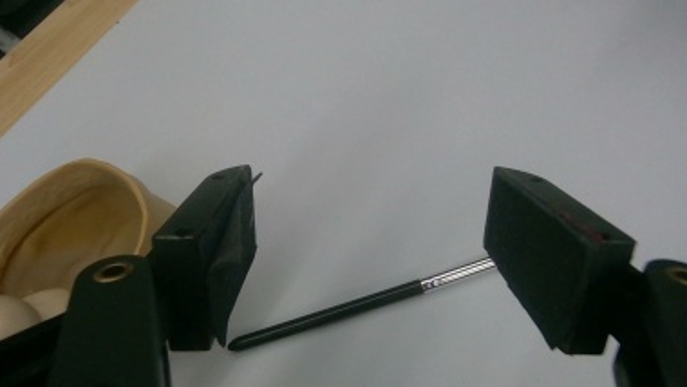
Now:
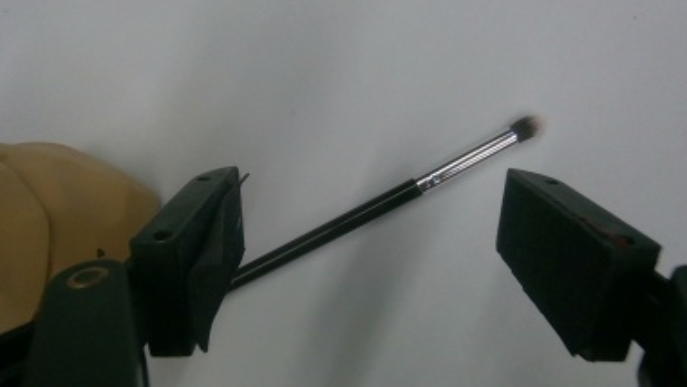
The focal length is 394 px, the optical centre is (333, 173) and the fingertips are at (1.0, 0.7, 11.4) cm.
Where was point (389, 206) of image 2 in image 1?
[396, 297]
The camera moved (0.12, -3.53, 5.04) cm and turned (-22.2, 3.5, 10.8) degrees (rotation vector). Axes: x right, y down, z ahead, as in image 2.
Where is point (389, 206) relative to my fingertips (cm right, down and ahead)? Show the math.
Match in image 1: (396, 297)
Lens distortion: small
Without the rotation = (396, 297) rotated by (22.2, -3.5, -10.8) degrees = (376, 130)
Disparity in y = 130 − 206 = -76 px
Pixels from centre = 130 − 173 = -43 px
Depth = (focal length × move down − pixels from centre × move ahead) / disparity = (394 × (-3.53) − (-43) × 5.04) / (-76) = (-1390.82 − (-216.72)) / (-76) = -1174.1 / (-76) = 15.4 cm
Right of the camera = (x − centre x) × depth / focal length = (389 − 333) × 15.4 / 394 = 2.2 cm
Down from the camera = (y − centre y) × depth / focal length = (206 − 173) × 15.4 / 394 = 1.3 cm
From the fingertips = (right, down, depth) − fingertips = (2.2, 1.3, 15.4) − (1.0, 0.7, 11.4) = (1.2, 0.6, 4.0) cm
Is that point where the fingertips would close? no
